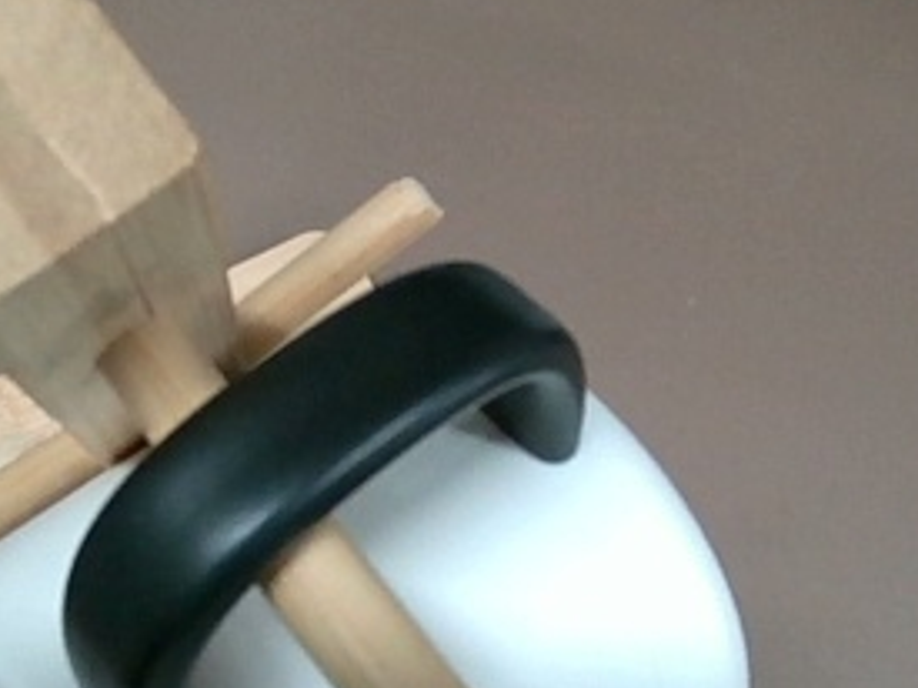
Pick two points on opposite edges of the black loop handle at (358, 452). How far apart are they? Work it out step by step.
True span ≈ 5.7 cm
Endpoints: (77, 676), (542, 307)
Apparent span = sqrt((542 - 77)^2 + (676 - 307)^2) = 594 px
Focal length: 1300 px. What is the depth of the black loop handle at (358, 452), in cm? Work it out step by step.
Distance from the camera = focal length * true span / apparent span = 1300 * 5.7 / 594 = 12.5 cm
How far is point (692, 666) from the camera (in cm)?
16.2
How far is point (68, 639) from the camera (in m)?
0.123
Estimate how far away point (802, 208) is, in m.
0.479
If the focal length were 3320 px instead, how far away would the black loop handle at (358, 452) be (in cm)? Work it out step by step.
Distance from the camera = focal length * true span / apparent span = 3320 * 5.7 / 594 = 31.9 cm
